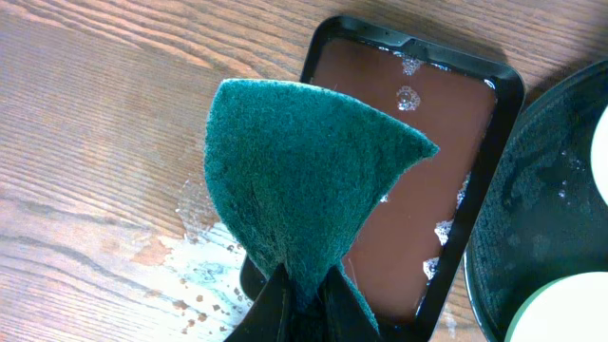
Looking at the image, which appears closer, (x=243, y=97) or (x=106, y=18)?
(x=243, y=97)

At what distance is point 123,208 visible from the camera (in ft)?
1.082

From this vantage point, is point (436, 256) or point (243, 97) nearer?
point (243, 97)

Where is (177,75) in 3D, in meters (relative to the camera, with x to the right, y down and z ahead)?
(-0.132, -0.098, 0.314)

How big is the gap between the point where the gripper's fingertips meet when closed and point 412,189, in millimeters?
234

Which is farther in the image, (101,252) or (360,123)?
(101,252)

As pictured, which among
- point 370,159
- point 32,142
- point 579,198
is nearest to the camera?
point 370,159

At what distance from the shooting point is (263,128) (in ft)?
0.304

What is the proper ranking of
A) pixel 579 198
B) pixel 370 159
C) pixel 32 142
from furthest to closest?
pixel 32 142, pixel 579 198, pixel 370 159

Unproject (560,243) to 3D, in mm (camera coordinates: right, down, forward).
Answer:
(253, 72, 305)

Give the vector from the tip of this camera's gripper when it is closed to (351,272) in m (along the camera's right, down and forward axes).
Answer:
(0.047, 0.070, 0.221)

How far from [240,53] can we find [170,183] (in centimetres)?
15.3

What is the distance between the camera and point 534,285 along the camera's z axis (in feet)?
1.018

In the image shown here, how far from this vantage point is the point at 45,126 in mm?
326

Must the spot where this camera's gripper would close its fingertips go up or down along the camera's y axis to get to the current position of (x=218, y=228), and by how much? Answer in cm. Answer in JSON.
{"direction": "down", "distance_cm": 2.7}

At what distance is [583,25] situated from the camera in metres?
0.287

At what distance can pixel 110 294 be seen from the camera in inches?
13.39

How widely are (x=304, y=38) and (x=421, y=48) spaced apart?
111 millimetres

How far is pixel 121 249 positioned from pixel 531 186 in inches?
16.97

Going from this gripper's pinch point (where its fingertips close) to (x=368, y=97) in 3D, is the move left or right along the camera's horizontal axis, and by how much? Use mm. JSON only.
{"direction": "right", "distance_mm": 60}

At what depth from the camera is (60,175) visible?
1.083 feet

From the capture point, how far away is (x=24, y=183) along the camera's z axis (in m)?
0.333

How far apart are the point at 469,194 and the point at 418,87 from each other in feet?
0.368

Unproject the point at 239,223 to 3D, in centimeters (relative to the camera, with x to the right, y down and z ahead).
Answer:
(-2.1, 1.6, 9.6)

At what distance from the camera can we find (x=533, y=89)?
29.5cm

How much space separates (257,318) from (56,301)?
1.345 feet

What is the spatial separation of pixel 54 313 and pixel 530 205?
20.65 inches
